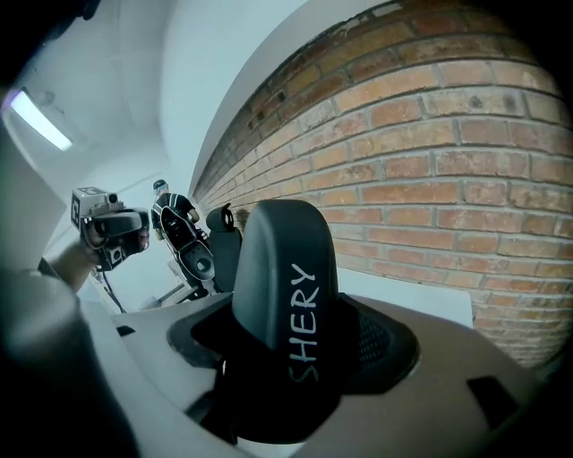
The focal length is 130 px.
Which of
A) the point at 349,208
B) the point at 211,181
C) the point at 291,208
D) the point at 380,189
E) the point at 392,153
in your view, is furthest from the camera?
the point at 211,181

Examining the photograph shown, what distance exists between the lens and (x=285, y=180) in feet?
1.63

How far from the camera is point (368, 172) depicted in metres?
0.29

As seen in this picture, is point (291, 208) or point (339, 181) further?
point (339, 181)

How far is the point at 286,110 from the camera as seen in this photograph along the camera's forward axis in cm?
34.0

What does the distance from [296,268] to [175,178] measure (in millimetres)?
2932

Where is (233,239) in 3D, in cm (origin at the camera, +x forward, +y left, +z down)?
(74.3, 30.9, 6.2)

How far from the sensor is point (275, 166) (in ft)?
1.62

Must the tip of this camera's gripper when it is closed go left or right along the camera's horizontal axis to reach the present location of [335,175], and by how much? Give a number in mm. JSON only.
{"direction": "right", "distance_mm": 142}

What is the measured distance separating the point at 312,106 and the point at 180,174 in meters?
1.90

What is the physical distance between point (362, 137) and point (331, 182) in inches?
5.76

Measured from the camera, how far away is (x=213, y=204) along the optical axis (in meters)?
1.37

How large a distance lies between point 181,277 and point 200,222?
0.98 metres

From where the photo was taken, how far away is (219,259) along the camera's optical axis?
36.15 inches

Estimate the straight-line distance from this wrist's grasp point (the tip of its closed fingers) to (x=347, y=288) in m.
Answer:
0.40

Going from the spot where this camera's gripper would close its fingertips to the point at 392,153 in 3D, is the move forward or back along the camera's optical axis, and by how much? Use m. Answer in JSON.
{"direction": "forward", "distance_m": 0.124}

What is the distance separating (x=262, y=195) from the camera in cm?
64.6

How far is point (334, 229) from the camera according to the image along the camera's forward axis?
1.468ft

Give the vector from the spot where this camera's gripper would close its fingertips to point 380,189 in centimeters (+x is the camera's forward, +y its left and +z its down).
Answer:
(18.1, -23.7, -15.0)

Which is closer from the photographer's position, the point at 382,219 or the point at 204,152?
the point at 382,219

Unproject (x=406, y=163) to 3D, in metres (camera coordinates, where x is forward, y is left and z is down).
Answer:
(0.219, -0.259, -0.141)

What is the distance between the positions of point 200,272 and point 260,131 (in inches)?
62.10

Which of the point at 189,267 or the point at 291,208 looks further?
the point at 189,267

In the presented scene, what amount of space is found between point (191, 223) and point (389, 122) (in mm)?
1768

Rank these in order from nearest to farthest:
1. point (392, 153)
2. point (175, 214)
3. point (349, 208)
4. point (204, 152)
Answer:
point (392, 153) < point (349, 208) < point (204, 152) < point (175, 214)

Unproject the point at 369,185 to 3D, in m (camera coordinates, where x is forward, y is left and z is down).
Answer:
(0.304, -0.208, -0.109)

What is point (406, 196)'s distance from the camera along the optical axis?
252 mm
